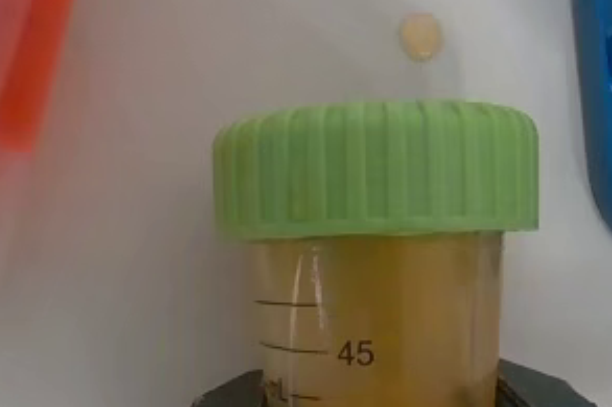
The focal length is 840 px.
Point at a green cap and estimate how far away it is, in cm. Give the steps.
Location: (412, 168)
Opposite edges: (216, 175), (538, 163)
Size in pixels = √((538 − 216)² + (175 − 163)²) = 322 px
True size ≈ 3.2 cm
Distance = focal length × true size ÷ size in pixels = 840 × 3.2 ÷ 322 = 8.3 cm
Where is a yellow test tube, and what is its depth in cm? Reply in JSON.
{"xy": [374, 209], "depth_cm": 7.8}
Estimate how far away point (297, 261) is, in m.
0.083
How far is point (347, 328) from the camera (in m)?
0.081
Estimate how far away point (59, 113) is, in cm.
9.5
